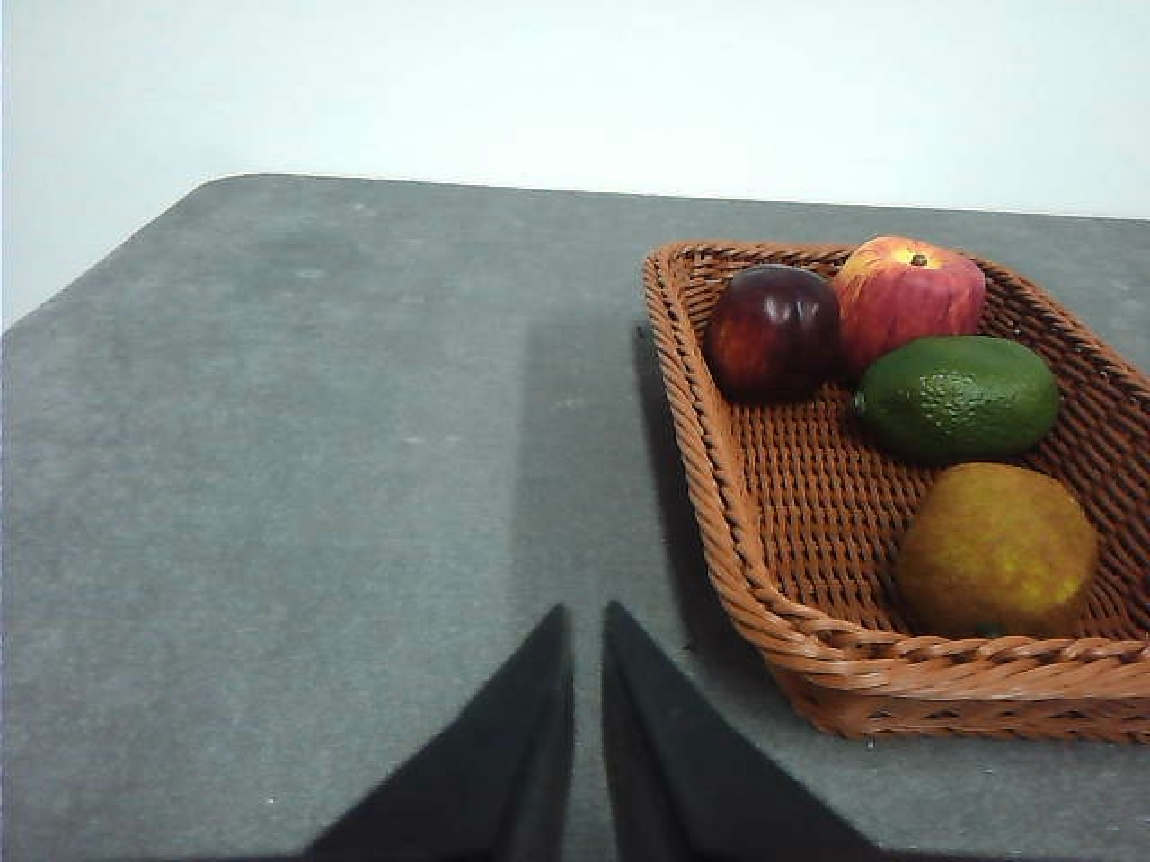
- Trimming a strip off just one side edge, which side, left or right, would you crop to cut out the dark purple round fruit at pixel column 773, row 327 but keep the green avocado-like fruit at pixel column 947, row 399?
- Left.
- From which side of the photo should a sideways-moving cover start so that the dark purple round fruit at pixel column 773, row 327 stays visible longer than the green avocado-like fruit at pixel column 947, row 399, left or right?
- Right.
